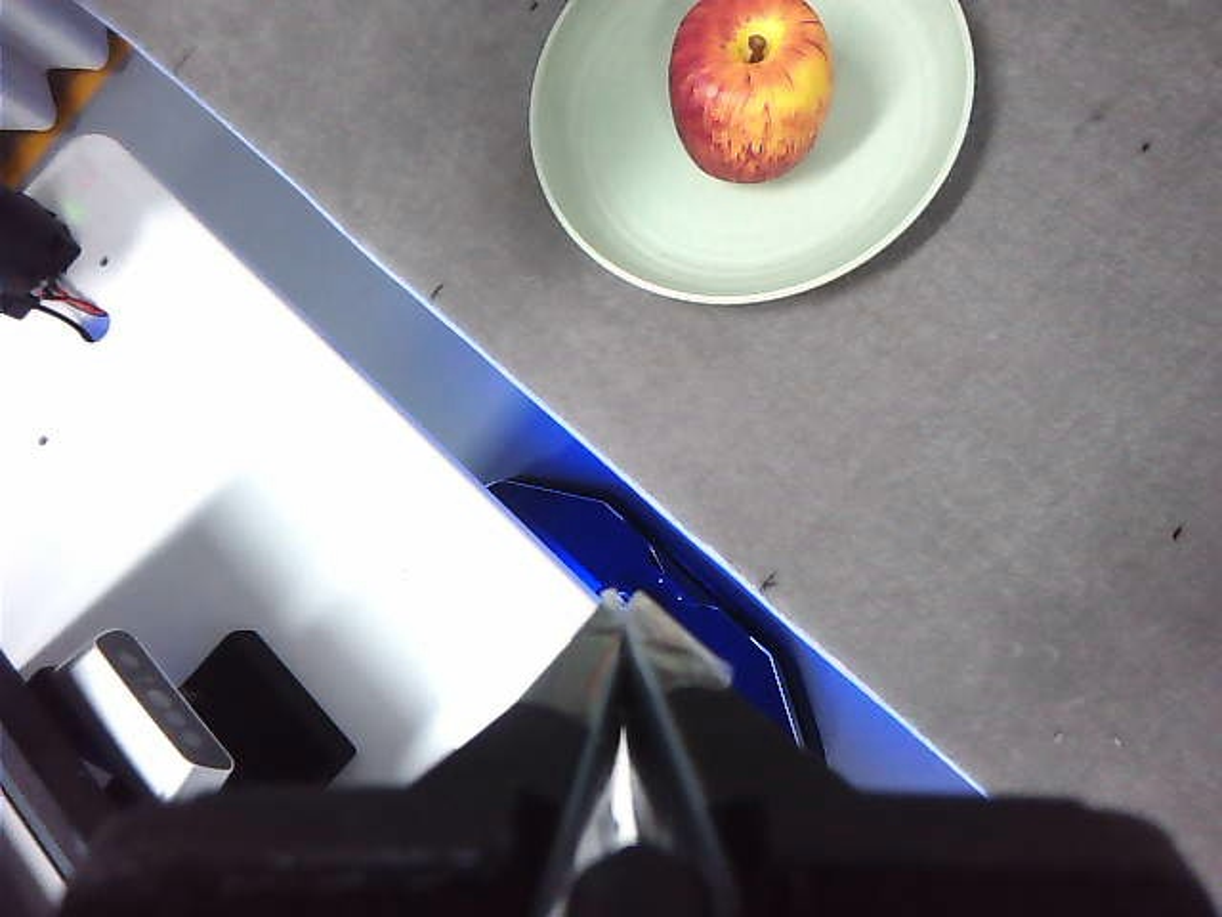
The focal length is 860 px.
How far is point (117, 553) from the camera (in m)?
0.456
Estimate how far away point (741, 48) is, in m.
0.353
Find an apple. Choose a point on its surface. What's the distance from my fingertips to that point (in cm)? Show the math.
Where the fingertips would meet: at (625, 622), depth ~ 13.4 cm
Apple: at (749, 86), depth ~ 34.9 cm
Ahead = object depth - fingertip depth = 34.9 - 13.4 = 21.5 cm
Right of the fingertips ~ 5.0 cm
Down from the fingertips ~ -17.5 cm
Distance = sqrt(ahead**2 + right**2 + down**2) = sqrt(21.5**2 + 5.0**2 + (-17.5)**2) = 28.2 cm
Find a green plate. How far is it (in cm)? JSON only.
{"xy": [629, 190], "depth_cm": 42.7}
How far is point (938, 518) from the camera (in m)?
0.369
